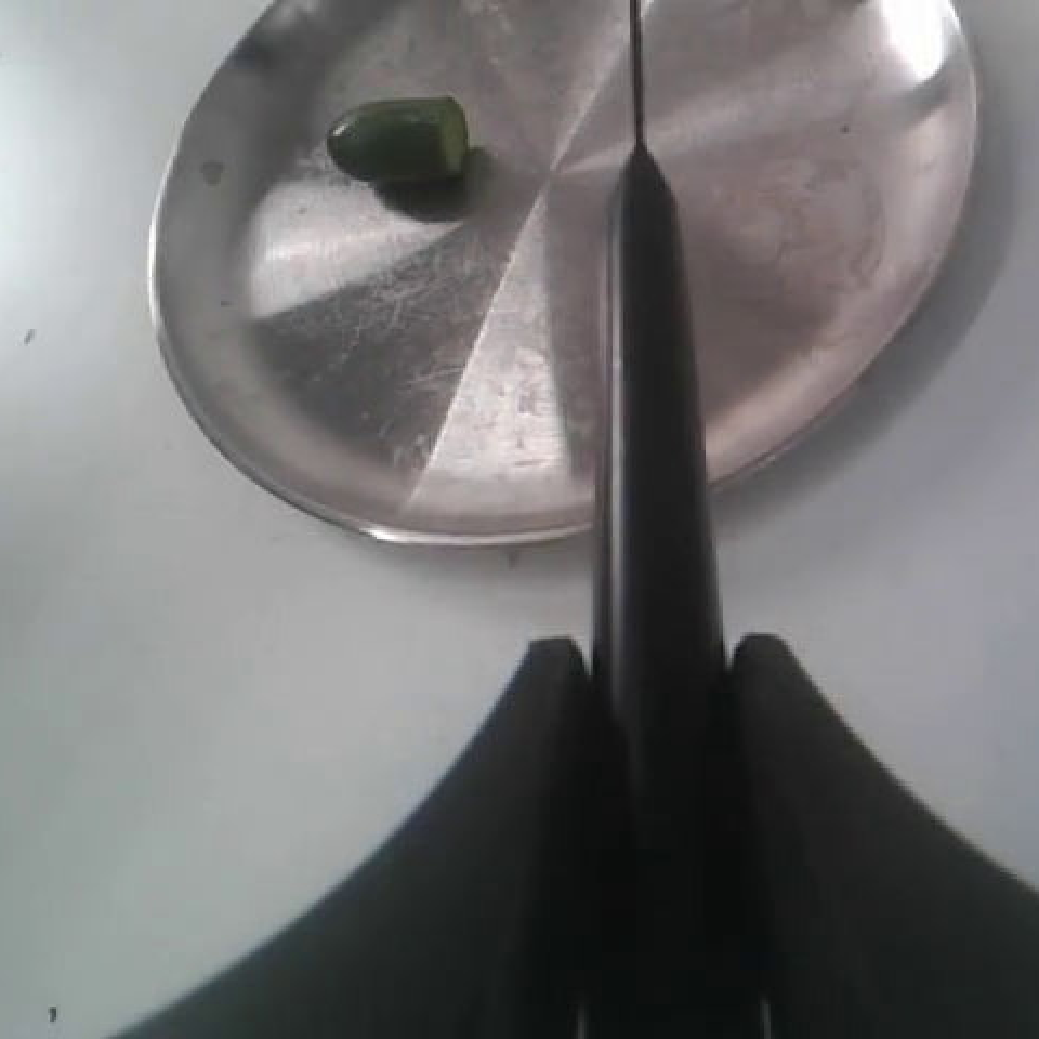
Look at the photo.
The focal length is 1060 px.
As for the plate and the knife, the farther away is the plate.
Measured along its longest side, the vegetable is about 2 in.
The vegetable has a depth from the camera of 13 in.
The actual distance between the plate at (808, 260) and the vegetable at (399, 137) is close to 5 in.
